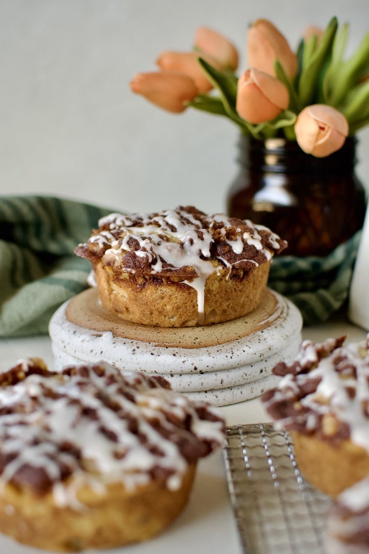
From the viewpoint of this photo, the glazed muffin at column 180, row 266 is 0.375 m away.
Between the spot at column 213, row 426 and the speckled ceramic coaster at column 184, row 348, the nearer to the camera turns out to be the spot at column 213, row 426.
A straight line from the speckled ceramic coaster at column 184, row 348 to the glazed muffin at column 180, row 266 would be 0.034 m long.
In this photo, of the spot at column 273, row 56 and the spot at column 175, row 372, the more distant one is the spot at column 273, row 56.
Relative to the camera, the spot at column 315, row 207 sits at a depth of 0.464 m.
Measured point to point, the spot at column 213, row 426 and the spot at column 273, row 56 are 0.216 m apart.
